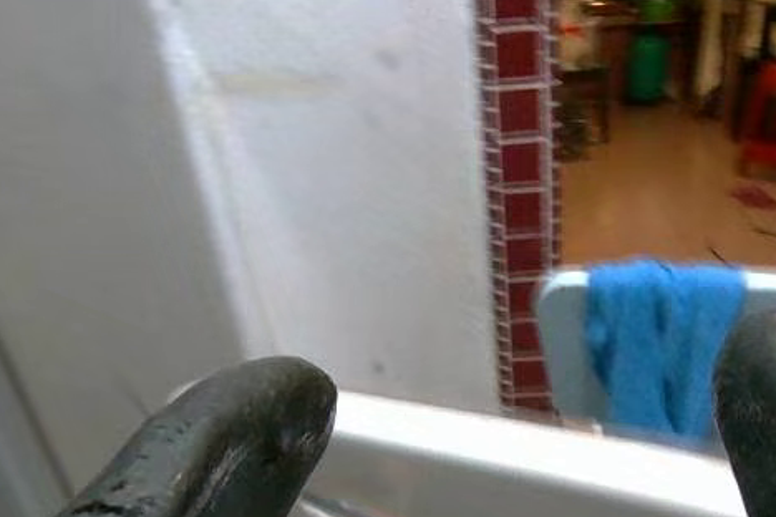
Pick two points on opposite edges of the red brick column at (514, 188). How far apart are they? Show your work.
Real span ~ 7.3 cm
Opposite edges: (486, 190), (557, 186)
Span in the image = sqrt((557 - 486)**2 + (190 - 186)**2) = 71 px
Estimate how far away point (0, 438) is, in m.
0.409
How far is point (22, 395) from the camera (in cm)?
43.1
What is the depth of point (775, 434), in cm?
8.2
